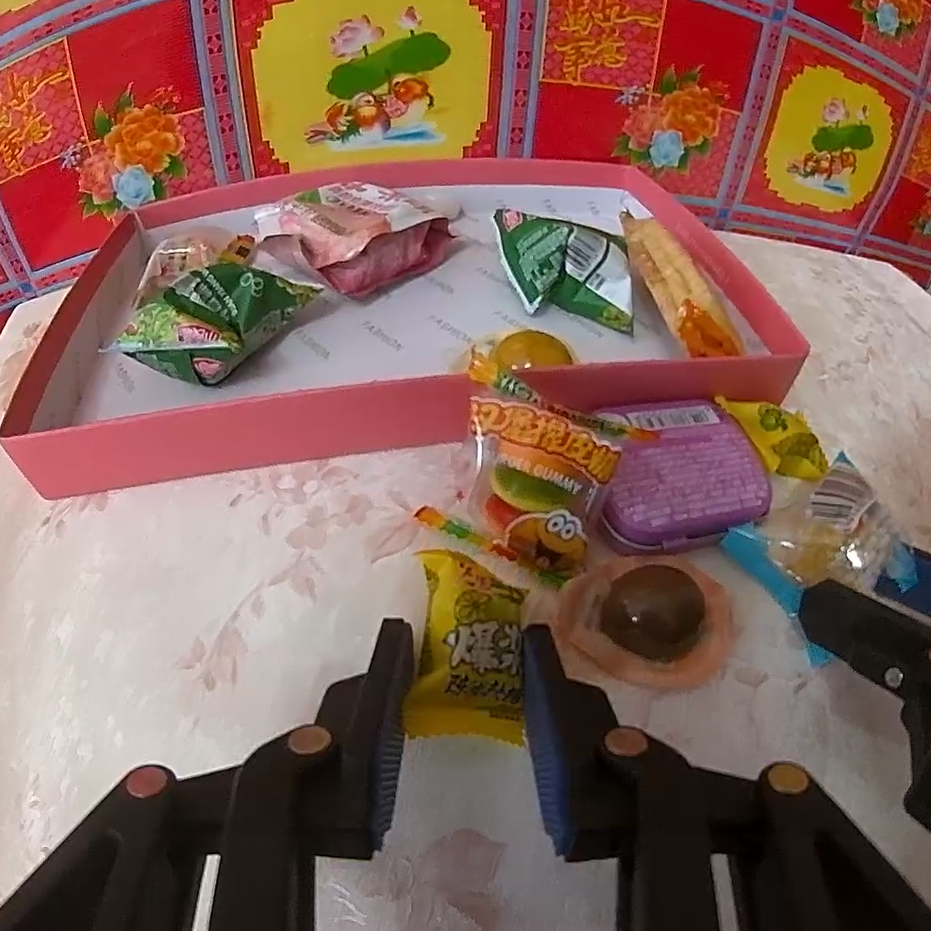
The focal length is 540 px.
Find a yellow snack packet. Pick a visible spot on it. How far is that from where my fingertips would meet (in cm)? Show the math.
Where the fingertips would meet: at (458, 638), depth ≈ 13.1 cm
Yellow snack packet: at (469, 666), depth ≈ 10.3 cm
Forward = object depth - fingertip depth = 10.3 - 13.1 = -2.8 cm
Right of the fingertips ≈ 0.2 cm
Down from the fingertips ≈ -0.1 cm
Distance = √(forward² + right² + down²) = √((-2.8)² + 0.2² + (-0.1)²) = 2.8 cm
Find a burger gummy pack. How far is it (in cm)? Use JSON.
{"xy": [548, 459], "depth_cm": 12.5}
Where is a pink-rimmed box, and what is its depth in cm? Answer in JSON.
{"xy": [224, 427], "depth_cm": 14.0}
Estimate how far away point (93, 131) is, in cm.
17.3
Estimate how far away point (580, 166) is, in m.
0.249
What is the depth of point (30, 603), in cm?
12.6
